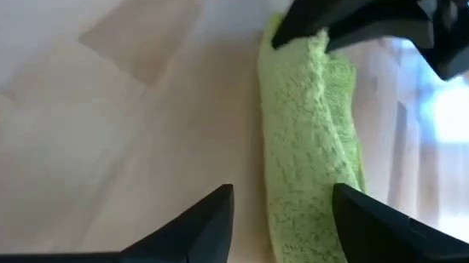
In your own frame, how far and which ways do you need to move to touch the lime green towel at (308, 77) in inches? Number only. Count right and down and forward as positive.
(0.6, -1.6, 1.9)

